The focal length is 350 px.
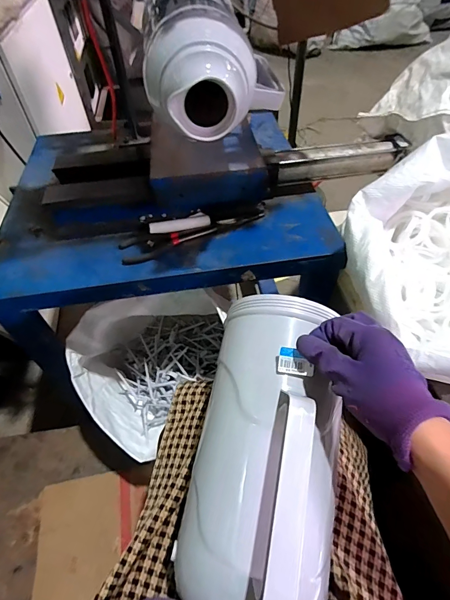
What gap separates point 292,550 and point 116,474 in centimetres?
74.7

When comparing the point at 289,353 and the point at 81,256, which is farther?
the point at 81,256

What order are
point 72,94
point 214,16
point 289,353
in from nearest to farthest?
1. point 289,353
2. point 214,16
3. point 72,94

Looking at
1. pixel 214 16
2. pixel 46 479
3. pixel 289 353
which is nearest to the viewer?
pixel 289 353

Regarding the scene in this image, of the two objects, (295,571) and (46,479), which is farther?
(46,479)

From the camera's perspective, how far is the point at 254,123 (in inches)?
36.33

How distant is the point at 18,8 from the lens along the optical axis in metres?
1.199

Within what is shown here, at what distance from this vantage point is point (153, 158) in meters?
0.628

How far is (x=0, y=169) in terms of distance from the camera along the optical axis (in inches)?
49.99

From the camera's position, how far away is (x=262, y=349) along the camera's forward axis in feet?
1.282

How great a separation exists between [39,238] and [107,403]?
382 mm

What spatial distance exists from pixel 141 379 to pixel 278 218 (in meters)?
0.518

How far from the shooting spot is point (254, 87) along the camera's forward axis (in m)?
0.457

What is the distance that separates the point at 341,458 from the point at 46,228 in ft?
2.141

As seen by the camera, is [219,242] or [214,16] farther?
[219,242]

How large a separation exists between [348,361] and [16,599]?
0.935m

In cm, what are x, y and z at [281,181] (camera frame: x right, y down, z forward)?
(11.3, -23.6, 70.0)

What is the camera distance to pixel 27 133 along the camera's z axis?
46.84 inches

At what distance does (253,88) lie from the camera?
454 millimetres

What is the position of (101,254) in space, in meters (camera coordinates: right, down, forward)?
(-0.223, -0.084, 0.636)

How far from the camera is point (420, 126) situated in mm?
673

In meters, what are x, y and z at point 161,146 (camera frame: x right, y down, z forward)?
(-0.121, -0.291, 0.662)

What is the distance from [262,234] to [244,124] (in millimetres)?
236
